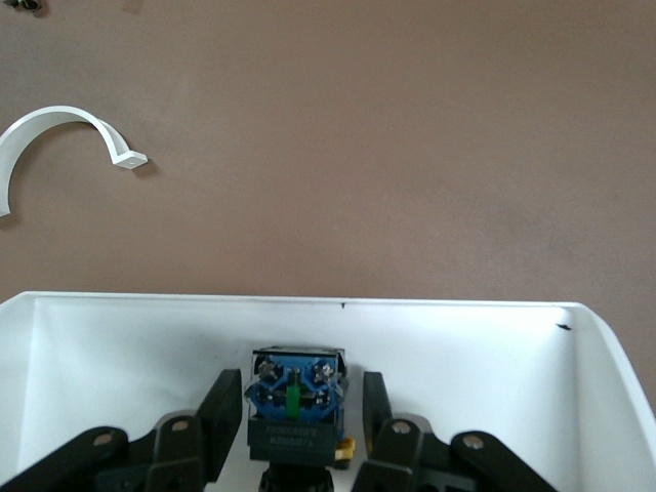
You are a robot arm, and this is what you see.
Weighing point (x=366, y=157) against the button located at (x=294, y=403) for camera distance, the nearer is the button located at (x=294, y=403).
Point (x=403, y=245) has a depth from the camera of 38.3 cm.
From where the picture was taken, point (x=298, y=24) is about 42.1 cm away.
